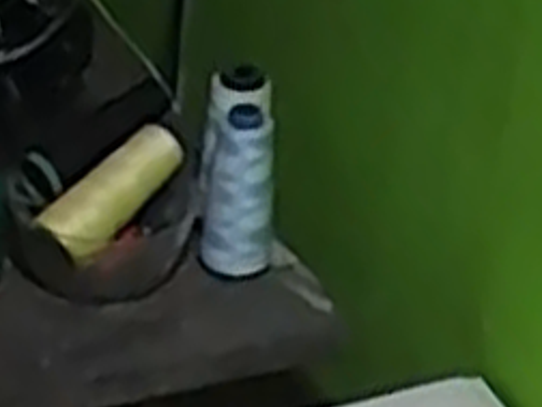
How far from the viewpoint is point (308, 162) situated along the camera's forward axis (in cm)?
111.5

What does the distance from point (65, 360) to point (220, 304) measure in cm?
11.8

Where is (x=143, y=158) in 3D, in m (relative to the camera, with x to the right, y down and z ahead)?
(-0.083, -0.029, 1.036)

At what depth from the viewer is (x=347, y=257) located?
105.3 cm

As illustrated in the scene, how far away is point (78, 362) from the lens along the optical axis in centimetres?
95.9

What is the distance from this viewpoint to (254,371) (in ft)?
3.292

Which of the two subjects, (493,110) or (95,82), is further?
(95,82)

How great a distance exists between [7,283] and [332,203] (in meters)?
0.226

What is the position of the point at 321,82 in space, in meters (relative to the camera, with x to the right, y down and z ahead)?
(0.035, -0.084, 1.114)

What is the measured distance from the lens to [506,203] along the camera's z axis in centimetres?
93.0

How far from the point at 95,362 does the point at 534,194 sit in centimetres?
27.7

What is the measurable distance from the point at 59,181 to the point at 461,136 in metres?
0.258

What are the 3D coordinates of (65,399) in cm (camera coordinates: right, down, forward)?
(-12.2, 11.7, 94.4)

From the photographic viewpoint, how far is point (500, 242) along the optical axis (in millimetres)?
933

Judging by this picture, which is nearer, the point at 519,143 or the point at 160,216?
the point at 519,143

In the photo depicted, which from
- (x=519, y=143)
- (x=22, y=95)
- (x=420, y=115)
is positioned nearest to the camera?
(x=519, y=143)

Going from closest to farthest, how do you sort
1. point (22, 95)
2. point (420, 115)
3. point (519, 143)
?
point (519, 143), point (420, 115), point (22, 95)

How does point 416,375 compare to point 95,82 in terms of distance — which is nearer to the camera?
point 416,375

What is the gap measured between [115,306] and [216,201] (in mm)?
95

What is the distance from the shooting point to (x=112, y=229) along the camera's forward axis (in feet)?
3.375

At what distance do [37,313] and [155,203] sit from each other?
0.379ft

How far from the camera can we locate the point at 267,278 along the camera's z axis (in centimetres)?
105.7

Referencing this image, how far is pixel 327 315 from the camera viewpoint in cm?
103.7
